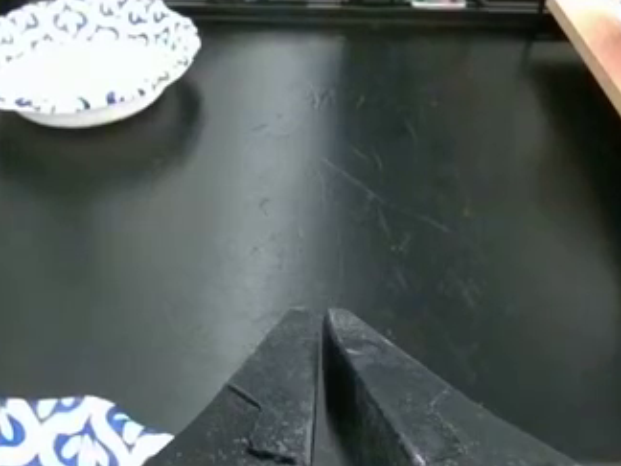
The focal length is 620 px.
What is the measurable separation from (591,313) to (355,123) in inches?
8.37

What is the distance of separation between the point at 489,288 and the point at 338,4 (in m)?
0.345

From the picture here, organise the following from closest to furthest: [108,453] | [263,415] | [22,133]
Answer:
1. [263,415]
2. [108,453]
3. [22,133]

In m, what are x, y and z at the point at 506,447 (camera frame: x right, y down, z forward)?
(0.020, 0.022, 0.064)

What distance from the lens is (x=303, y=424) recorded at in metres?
0.067

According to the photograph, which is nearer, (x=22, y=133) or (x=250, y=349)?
(x=250, y=349)

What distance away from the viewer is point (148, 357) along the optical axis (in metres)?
0.312

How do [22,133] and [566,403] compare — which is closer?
[566,403]

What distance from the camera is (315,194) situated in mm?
409

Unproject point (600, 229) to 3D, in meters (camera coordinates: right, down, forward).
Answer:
(0.177, -0.002, 0.395)

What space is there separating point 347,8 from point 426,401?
561 millimetres

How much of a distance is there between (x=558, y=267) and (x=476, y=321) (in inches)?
2.69

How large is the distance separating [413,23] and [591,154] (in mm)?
222

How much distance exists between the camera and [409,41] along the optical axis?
0.572 metres

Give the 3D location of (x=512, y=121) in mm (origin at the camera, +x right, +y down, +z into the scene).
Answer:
(150, -83, 479)

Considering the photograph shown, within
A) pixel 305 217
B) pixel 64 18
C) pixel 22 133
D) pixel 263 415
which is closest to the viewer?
pixel 263 415

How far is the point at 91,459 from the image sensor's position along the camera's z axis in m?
0.238

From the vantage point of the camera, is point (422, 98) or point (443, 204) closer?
point (443, 204)

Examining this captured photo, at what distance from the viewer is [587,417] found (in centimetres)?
29.9

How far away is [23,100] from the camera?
41.2cm

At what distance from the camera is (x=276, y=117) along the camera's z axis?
47.3cm

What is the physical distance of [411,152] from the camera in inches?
17.57

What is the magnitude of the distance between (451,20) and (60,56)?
0.349 metres
